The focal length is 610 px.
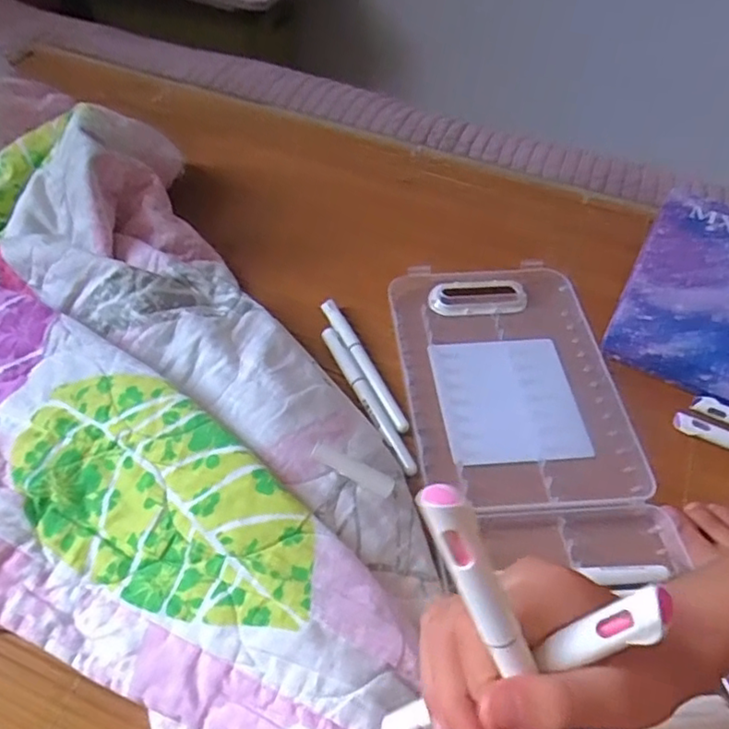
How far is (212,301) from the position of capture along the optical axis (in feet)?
1.543

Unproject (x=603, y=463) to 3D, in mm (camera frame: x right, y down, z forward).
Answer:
(169, 70, 432)

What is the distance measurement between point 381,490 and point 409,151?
393mm

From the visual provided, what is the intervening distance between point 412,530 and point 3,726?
237 millimetres

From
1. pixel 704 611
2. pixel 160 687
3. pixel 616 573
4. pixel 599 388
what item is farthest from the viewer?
pixel 599 388

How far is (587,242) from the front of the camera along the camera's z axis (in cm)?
56.0

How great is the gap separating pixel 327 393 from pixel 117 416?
0.446ft

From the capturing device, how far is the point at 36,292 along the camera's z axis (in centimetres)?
45.4

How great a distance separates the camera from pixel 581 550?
388mm

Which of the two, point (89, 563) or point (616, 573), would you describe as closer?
point (89, 563)

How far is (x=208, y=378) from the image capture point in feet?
1.345

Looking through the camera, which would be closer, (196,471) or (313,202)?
(196,471)

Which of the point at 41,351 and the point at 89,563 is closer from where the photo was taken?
the point at 89,563

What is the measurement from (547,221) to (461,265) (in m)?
0.094

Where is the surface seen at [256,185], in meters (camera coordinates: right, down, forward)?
(-0.104, -0.173, 0.592)

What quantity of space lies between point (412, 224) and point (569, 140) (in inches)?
7.07

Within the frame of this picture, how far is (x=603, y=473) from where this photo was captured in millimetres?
429

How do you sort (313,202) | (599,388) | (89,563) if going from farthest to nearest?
(313,202) → (599,388) → (89,563)

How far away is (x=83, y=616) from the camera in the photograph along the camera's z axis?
314 millimetres

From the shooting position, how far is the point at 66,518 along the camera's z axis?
345mm

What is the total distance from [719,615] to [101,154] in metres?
0.466

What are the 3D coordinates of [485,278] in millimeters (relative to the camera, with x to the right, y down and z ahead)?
(103, -73, 517)

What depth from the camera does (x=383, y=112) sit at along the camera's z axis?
68.1 cm
